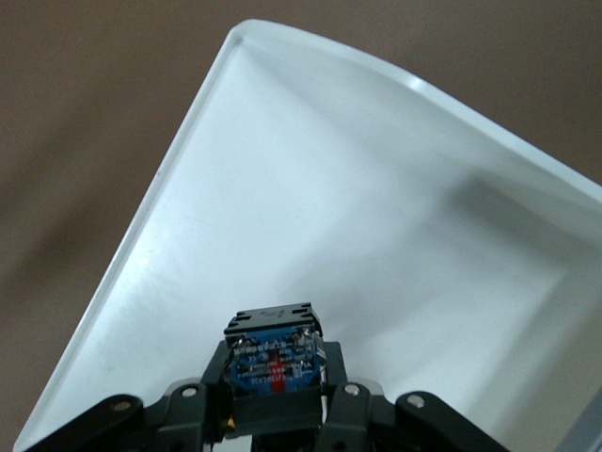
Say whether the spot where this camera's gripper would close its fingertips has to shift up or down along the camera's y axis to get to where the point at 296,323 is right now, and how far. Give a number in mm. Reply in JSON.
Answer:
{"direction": "up", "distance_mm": 23}

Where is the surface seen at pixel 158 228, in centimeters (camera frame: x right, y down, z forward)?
(-11.3, 0.1, 28.3)

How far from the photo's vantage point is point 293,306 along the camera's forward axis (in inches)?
6.53

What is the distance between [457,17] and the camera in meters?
0.370

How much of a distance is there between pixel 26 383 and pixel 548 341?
0.542 meters

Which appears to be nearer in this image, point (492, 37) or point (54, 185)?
point (492, 37)

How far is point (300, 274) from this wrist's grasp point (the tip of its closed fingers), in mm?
113

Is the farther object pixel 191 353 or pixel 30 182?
pixel 30 182

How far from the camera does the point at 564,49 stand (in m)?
0.373

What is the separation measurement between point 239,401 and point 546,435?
0.225 meters

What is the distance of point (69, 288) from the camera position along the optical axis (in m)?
0.415

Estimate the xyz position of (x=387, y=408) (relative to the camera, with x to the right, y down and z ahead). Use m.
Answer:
(0.026, 0.056, 0.113)

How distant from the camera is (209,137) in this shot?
0.276m

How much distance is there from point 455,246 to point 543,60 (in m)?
0.257

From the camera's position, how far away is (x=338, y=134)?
265mm

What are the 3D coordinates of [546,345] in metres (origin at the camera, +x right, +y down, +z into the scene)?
(0.169, 0.082, 0.251)

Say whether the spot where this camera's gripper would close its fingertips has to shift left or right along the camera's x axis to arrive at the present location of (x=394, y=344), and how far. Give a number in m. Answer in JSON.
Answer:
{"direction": "right", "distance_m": 0.078}

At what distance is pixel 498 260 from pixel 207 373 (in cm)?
22.0

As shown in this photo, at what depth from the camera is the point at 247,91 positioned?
0.269 metres

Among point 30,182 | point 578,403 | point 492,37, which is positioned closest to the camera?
point 578,403

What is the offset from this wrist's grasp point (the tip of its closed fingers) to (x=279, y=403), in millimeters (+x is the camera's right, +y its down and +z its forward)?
(2, 4, -32)

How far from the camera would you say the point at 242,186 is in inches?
10.81

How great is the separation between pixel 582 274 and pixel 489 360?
8.6 cm

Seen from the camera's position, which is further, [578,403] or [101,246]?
[101,246]

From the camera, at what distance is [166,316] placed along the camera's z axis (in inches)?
11.15

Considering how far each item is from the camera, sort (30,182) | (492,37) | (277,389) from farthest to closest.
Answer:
(30,182), (492,37), (277,389)

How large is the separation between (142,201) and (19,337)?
0.226 metres
